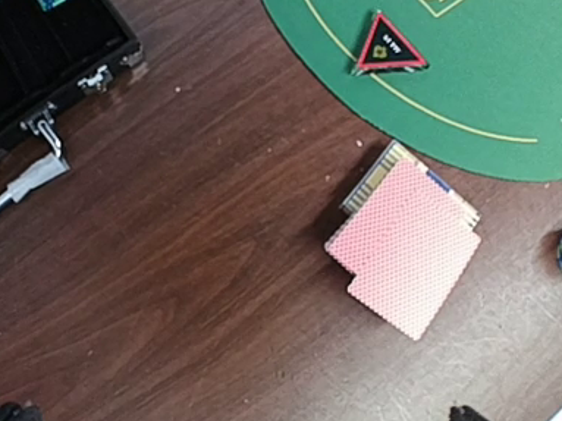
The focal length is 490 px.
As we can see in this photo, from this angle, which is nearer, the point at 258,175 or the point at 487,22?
the point at 258,175

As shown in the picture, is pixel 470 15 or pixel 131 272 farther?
pixel 470 15

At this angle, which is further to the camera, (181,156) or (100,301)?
(181,156)

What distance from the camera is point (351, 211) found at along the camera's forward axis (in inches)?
14.22

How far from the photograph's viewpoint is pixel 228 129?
384 mm

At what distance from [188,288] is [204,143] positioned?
0.113 metres

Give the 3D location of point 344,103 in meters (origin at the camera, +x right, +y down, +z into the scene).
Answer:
(0.052, -0.086, 0.393)

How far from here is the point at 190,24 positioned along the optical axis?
1.312 ft

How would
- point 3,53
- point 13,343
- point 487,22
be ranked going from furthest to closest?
1. point 487,22
2. point 3,53
3. point 13,343

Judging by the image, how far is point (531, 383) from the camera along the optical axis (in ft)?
1.184

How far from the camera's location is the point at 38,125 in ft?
1.151

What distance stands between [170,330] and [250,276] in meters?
0.072

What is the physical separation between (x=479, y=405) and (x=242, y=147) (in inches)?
11.07

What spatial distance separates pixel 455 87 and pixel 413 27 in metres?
0.066

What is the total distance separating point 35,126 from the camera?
350mm

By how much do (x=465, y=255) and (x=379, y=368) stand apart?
0.105 metres

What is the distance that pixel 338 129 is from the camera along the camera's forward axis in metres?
0.389

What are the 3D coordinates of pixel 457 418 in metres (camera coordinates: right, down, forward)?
(0.038, 0.044, 0.094)

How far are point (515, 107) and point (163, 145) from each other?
30.6 cm

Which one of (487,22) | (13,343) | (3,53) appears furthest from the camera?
(487,22)

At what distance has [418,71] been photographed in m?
0.400

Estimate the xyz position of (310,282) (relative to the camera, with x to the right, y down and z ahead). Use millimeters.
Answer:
(22, 54, 367)

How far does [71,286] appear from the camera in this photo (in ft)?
1.165
